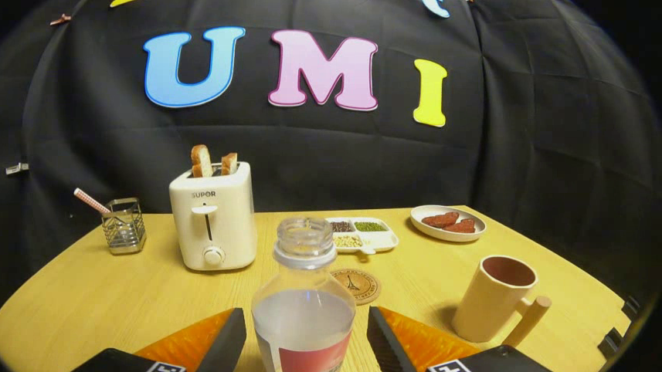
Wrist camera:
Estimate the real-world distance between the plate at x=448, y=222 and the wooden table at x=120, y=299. 704 mm.
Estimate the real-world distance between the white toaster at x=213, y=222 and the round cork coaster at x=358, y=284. 230 mm.
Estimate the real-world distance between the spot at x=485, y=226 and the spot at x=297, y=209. 538 mm.
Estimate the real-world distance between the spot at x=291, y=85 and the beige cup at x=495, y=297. 724 mm.
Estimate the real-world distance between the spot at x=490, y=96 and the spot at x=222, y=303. 1321 mm.
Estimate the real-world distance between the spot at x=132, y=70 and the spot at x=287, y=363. 847 mm.
